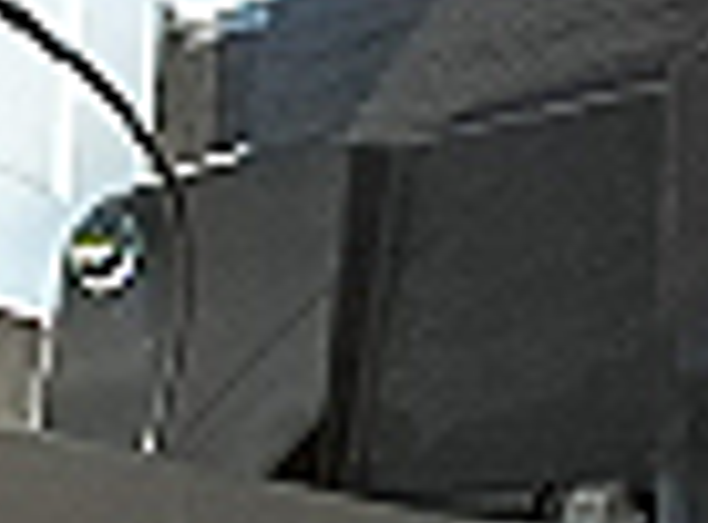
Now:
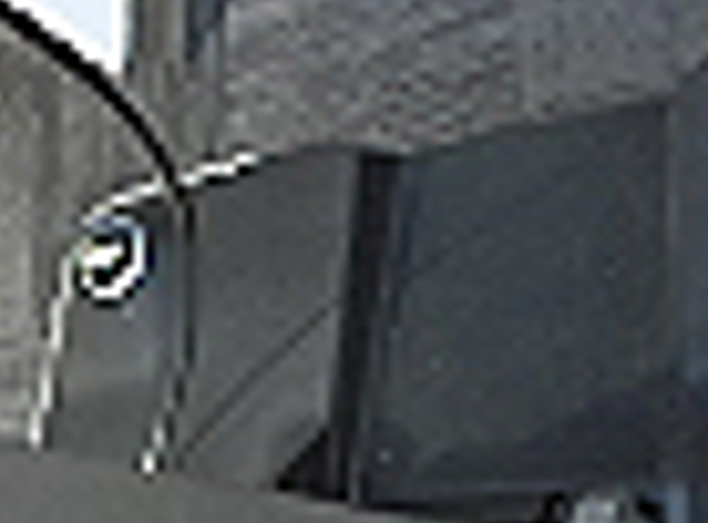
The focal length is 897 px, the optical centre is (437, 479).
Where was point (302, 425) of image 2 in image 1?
[298, 415]
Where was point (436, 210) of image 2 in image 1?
[428, 201]
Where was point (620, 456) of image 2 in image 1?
[612, 447]
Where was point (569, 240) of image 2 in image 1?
[561, 232]
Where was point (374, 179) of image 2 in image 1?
[366, 169]
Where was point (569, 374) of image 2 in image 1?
[561, 365]
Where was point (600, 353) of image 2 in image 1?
[592, 345]
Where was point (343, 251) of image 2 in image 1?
[335, 242]
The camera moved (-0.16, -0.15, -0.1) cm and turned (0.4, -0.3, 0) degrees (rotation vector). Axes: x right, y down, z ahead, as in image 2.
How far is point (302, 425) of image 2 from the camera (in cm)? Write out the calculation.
Same point in image 1: (298, 415)
Lens distortion: small
With the camera's turn undone = (298, 415) rotated by (-0.4, 0.3, 0) degrees = (303, 421)
Parallax in y = 421 − 425 = -4 px, too small to triangulate
Estimated depth ≈ 51.0 cm
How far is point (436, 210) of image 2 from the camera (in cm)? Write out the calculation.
Same point in image 1: (428, 201)
Lens distortion: small
With the camera's turn undone = (428, 201) rotated by (-0.4, 0.3, 0) degrees = (433, 208)
Parallax in x = 433 − 436 = -3 px, too small to triangulate
Estimated depth ≈ 56.1 cm
